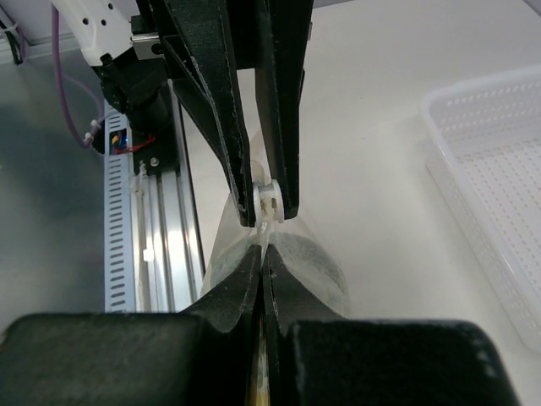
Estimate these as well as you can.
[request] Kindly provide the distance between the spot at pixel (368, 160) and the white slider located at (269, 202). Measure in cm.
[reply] 41.0
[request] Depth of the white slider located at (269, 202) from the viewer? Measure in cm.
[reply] 12.1
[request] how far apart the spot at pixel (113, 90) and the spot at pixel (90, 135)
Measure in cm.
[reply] 14.5
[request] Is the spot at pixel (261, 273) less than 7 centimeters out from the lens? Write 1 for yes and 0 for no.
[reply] 0
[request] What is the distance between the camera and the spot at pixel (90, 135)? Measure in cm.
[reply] 54.3
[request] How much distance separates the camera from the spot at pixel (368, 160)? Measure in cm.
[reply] 49.8
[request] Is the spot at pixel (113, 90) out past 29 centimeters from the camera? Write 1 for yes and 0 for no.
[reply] 1
